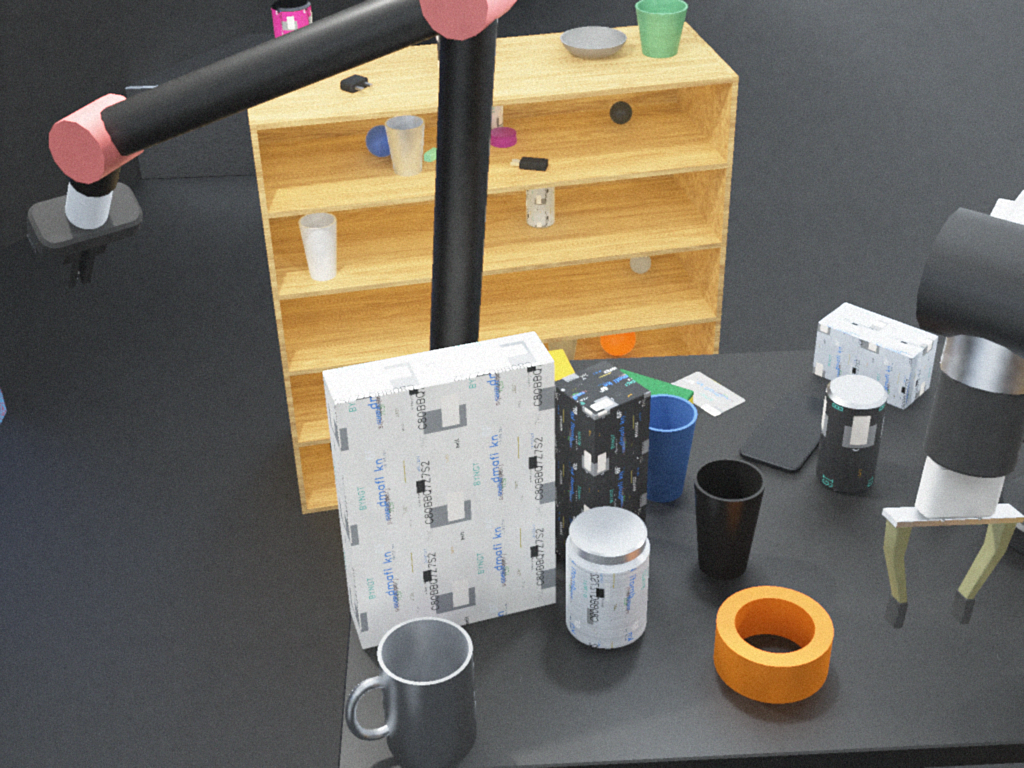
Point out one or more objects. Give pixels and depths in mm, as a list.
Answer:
- can [851, 433]: 1491 mm
- box [446, 483]: 1272 mm

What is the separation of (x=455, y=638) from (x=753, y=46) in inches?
152.84

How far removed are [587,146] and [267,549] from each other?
952 mm

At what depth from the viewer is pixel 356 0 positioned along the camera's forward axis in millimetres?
4505

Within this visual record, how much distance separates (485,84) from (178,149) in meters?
2.85

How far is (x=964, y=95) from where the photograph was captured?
4324mm

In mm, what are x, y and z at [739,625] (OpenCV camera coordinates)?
(222, 236, 1332)

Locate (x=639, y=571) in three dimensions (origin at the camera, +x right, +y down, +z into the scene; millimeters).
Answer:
(121, 178, 1296)

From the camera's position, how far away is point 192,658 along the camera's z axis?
2.31 m

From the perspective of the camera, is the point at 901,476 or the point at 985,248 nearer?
the point at 985,248

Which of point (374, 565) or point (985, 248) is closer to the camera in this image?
point (985, 248)

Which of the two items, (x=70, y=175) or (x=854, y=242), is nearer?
(x=70, y=175)

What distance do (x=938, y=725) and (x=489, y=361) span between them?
53.1 centimetres

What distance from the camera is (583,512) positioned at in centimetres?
132.7

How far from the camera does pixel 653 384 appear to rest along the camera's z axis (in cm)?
168.7

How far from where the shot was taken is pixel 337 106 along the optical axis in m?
2.25

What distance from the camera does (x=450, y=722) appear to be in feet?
3.93

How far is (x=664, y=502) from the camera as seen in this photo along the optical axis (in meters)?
1.53
